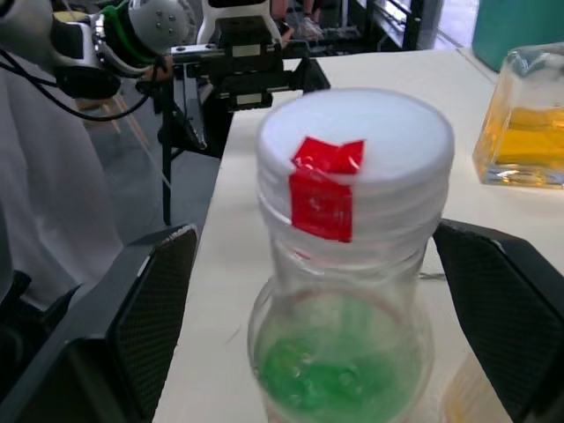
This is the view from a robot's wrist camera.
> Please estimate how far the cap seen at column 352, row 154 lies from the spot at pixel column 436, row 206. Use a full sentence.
A string stretched from the cap seen at column 352, row 154 to the spot at pixel column 436, row 206 would measure 18 mm.
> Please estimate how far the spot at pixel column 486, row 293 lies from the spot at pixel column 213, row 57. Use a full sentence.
A string stretched from the spot at pixel column 486, row 293 to the spot at pixel column 213, row 57 would measure 215 mm.
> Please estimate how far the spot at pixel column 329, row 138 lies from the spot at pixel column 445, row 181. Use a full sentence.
A string stretched from the spot at pixel column 329, row 138 to the spot at pixel column 445, row 181 would measure 22 mm.
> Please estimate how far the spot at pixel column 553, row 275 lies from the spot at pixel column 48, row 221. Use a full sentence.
A string stretched from the spot at pixel column 553, row 275 to the spot at pixel column 48, row 221 would measure 1076 mm.
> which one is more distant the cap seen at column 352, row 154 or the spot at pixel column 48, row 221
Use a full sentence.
Between the spot at pixel column 48, row 221 and the cap seen at column 352, row 154, the one that lies farther from the camera is the spot at pixel column 48, row 221.
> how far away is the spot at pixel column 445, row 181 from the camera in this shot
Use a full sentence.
The distance between the camera and the spot at pixel column 445, row 181 comes out to 61 mm.
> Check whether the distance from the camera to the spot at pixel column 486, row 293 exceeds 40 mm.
Yes.
